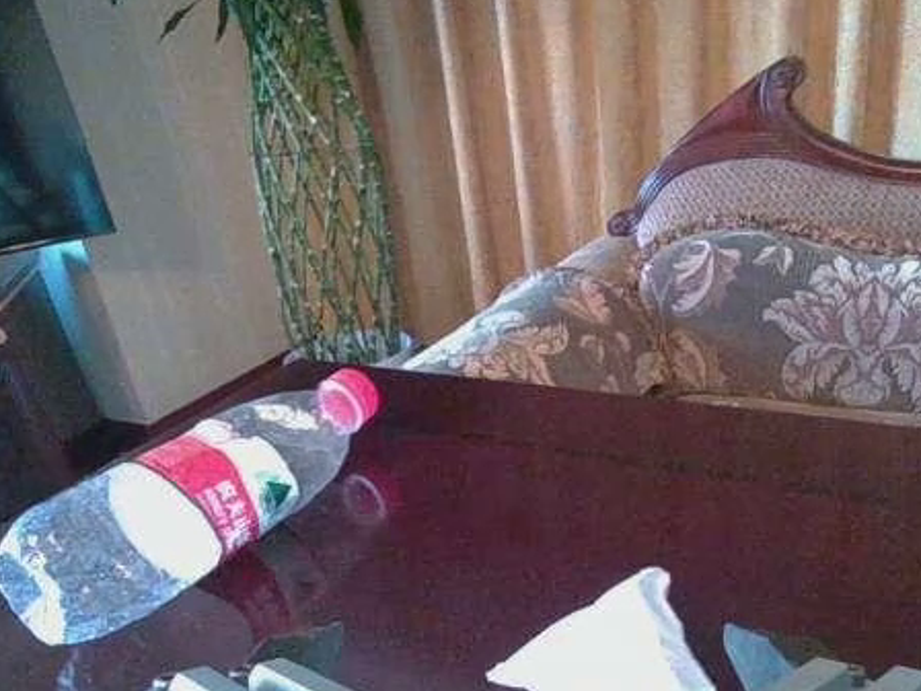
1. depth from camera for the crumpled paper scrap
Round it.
10 inches.
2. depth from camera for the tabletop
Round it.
13 inches.
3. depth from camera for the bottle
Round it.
14 inches.
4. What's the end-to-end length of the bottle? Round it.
8 inches.
